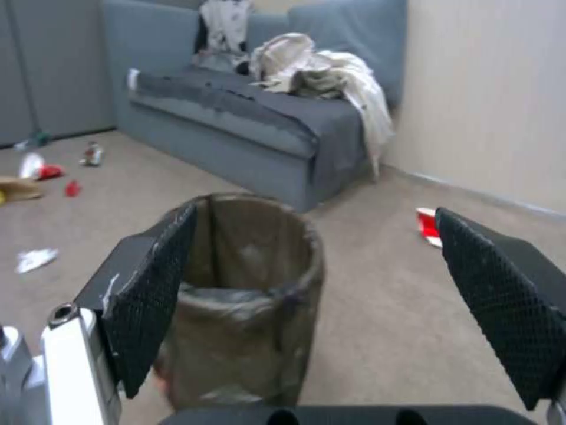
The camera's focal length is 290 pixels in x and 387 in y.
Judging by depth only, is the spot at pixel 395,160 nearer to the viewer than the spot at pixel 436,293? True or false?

false

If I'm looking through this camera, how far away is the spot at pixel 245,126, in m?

About 1.08 m from the camera.

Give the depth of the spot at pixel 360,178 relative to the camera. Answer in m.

1.39 m or so.

